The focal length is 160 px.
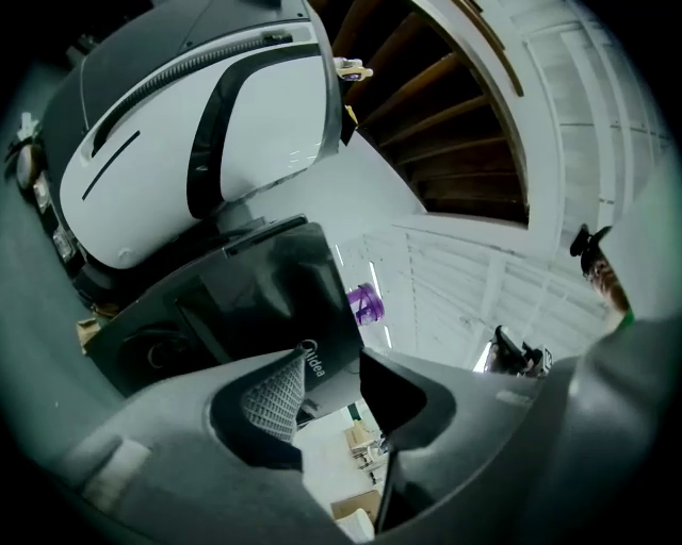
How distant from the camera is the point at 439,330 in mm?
2849

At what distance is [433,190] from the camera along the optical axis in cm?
159.8

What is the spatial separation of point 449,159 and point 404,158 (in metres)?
0.47

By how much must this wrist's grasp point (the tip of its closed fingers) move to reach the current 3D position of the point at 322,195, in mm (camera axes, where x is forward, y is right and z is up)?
(1436, -184, 805)

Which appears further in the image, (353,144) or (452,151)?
(353,144)

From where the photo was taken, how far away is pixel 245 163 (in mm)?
314

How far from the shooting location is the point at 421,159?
1365mm

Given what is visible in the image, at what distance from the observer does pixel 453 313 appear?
231.9 centimetres

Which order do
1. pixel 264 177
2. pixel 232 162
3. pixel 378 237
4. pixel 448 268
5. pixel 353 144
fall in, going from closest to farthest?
pixel 232 162, pixel 264 177, pixel 353 144, pixel 448 268, pixel 378 237

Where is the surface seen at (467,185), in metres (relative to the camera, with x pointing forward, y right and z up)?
(1.181, 1.203, 0.788)

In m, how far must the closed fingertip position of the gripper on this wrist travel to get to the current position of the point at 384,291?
5.01

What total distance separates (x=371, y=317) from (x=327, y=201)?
1.35m

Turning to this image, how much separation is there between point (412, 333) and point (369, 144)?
14.582 feet

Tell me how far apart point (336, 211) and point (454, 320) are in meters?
2.60

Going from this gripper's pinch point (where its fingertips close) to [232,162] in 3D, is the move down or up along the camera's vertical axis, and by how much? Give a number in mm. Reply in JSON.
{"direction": "up", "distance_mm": 298}

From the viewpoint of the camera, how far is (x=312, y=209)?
5.148ft

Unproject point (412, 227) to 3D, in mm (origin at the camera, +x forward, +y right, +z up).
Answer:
(2212, 1080, 618)

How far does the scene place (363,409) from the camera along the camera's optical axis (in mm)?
4309

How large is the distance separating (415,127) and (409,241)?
2.04 meters

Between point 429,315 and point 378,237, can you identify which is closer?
point 429,315

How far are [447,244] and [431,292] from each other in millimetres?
1098

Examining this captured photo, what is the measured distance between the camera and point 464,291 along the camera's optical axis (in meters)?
1.98

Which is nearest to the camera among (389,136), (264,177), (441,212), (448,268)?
(264,177)

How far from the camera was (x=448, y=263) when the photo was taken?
211.6 cm

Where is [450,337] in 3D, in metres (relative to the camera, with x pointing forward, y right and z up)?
(2.577, 2.108, -1.321)

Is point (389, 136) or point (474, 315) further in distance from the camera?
point (474, 315)

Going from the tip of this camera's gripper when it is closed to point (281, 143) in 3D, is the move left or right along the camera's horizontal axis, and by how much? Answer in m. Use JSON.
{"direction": "left", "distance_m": 0.150}
